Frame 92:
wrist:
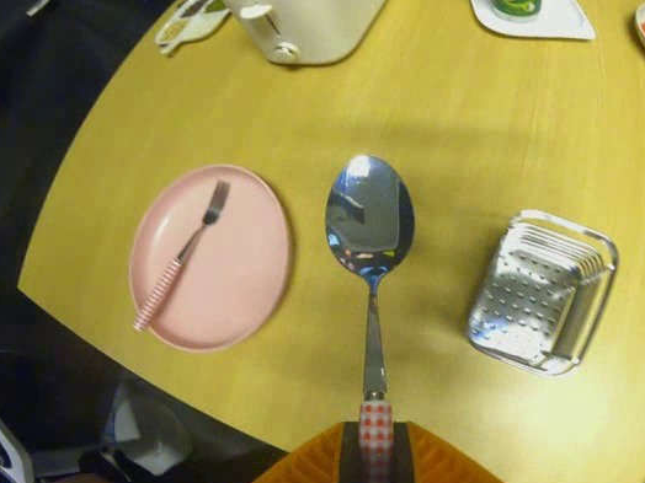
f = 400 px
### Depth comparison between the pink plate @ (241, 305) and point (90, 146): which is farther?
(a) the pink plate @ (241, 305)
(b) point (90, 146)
b

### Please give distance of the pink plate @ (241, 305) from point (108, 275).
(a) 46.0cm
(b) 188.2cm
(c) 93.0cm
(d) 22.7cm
d

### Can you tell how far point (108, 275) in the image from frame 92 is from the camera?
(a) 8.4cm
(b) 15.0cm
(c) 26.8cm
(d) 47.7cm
d

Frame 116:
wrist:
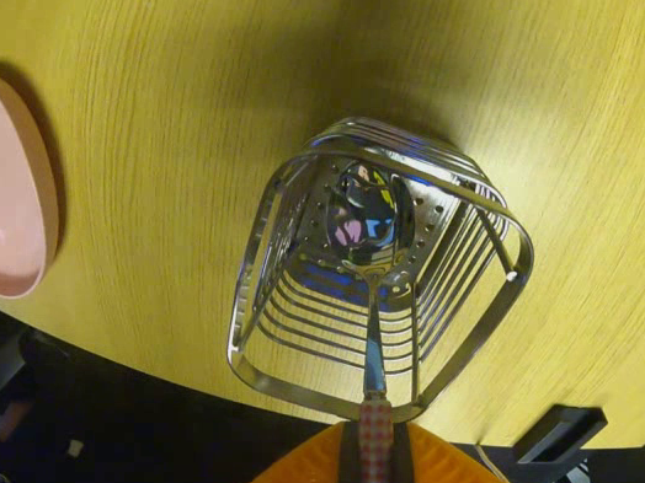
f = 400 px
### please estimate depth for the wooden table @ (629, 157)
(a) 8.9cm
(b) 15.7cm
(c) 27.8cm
b

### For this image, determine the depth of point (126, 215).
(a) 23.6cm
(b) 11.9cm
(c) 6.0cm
a

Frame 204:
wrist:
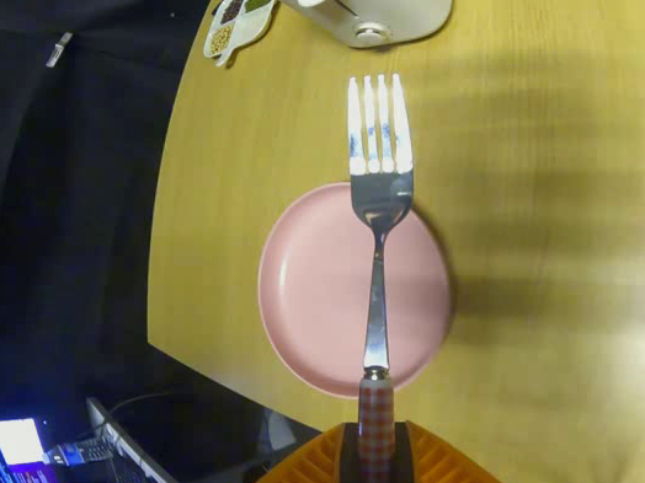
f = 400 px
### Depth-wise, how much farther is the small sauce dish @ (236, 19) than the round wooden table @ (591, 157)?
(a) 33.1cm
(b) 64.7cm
a

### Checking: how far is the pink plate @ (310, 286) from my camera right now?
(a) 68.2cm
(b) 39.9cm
b

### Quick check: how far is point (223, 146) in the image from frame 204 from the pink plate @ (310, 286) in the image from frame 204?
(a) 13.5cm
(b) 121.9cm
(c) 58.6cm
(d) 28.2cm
d

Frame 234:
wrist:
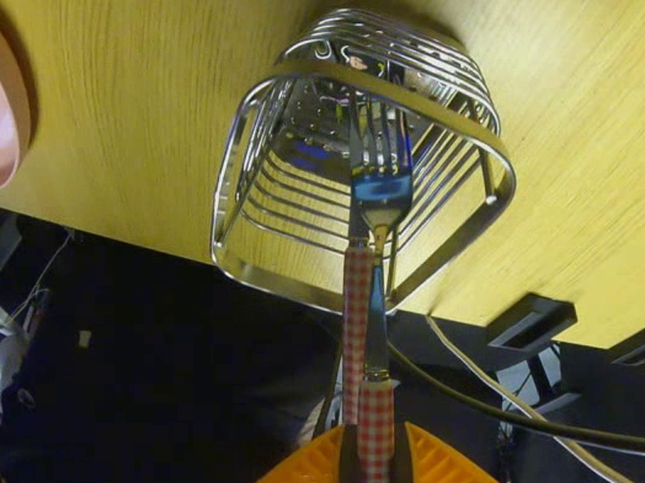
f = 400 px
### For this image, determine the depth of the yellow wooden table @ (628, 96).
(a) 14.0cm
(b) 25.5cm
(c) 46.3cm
a

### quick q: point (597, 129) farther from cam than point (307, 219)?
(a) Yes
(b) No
b

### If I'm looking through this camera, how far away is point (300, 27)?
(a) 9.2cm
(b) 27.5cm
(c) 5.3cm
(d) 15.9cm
d

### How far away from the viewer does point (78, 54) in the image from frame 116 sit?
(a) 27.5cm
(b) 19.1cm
b

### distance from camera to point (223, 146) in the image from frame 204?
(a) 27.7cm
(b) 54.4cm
b

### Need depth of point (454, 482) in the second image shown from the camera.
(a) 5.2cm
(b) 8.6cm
b

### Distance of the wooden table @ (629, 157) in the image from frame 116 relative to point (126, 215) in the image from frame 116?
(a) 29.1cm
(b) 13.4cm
a

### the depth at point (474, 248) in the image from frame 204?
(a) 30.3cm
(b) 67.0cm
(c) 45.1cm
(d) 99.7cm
a

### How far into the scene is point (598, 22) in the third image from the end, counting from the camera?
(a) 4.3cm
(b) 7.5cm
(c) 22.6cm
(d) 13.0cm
d

